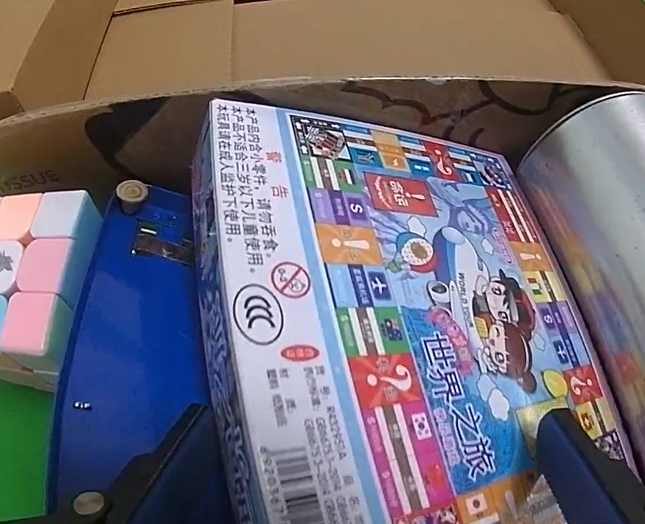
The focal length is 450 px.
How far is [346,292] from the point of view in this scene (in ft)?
0.383

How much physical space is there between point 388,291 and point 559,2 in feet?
1.176

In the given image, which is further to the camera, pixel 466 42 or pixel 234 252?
pixel 466 42

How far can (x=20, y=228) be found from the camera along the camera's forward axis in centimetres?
12.7

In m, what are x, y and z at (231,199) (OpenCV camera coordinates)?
(-0.024, -0.016, 0.118)

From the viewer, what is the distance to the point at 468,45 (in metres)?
0.264

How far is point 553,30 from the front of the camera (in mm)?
293

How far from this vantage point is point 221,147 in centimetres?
12.5

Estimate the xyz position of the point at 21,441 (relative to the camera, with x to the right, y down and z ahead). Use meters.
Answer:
(-0.130, 0.072, 0.151)

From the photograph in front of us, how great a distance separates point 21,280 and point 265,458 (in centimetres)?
9.4

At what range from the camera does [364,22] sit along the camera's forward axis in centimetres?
26.6

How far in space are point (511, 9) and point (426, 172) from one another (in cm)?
25.5

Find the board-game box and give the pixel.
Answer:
[374, 334]

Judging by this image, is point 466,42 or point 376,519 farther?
point 466,42

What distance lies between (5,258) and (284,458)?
109 millimetres

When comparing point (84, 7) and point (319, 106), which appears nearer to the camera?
point (319, 106)

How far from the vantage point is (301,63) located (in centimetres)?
24.2

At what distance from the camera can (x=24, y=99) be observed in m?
0.153
